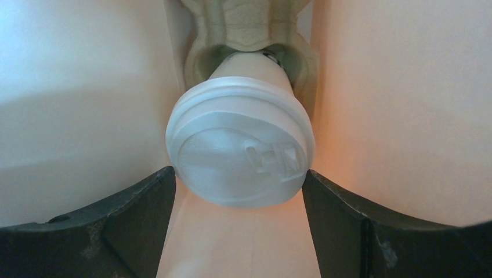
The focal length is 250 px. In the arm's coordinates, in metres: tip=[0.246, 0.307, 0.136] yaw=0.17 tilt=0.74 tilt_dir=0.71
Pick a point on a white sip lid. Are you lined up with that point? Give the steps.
White sip lid: at (239, 138)
Going straight down, the gripper lands at: (237, 172)
Offset right in the picture: about -0.007 m
Offset up in the picture: about 0.030 m
Picture right, in the arm's axes = (cos(yaw), sin(yaw)) = (cos(0.17), sin(0.17)) = (0.986, 0.169)
Picture up, in the arm's axes = (-sin(yaw), cos(yaw)) = (-0.169, 0.986)
Move = offset right * picture right + offset up * picture up = -0.007 * (0.986, 0.169) + 0.030 * (-0.169, 0.986) = (-0.012, 0.028) m
New position = tip + move = (0.246, 0.307) + (-0.012, 0.028) = (0.234, 0.335) m
Length of the move = sqrt((-0.012)^2 + 0.028^2) = 0.030 m
Lined up (within 0.02 m)? 0.030 >= 0.02, so no
